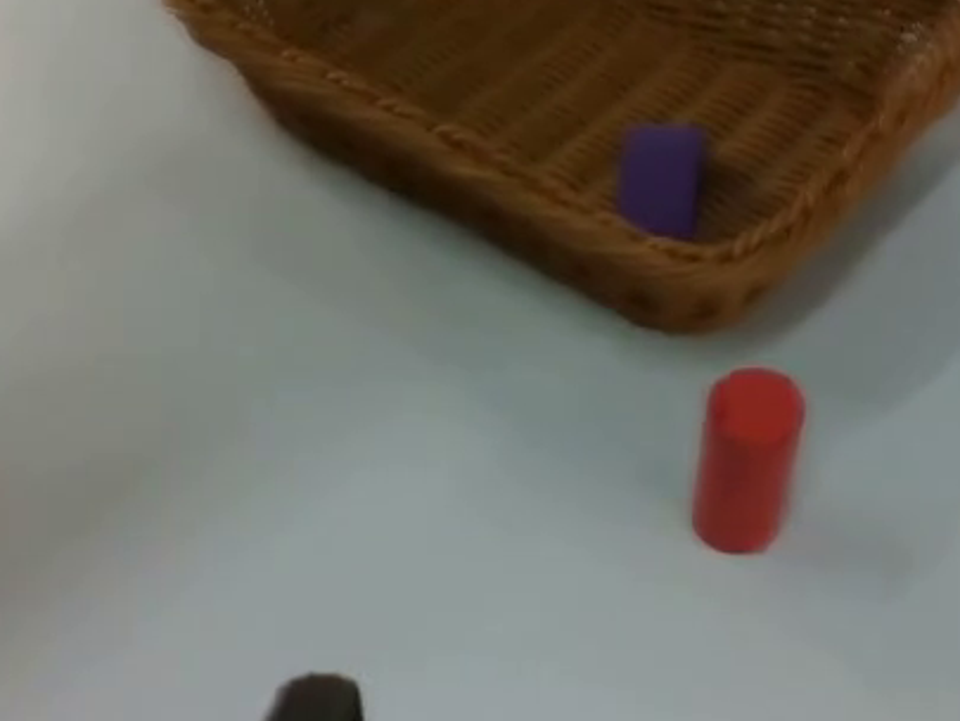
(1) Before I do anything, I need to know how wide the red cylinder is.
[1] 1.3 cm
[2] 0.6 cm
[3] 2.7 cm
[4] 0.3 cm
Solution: [3] 2.7 cm
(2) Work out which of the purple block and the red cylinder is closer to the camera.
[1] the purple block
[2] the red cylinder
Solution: [2] the red cylinder
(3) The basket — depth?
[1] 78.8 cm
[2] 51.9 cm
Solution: [2] 51.9 cm
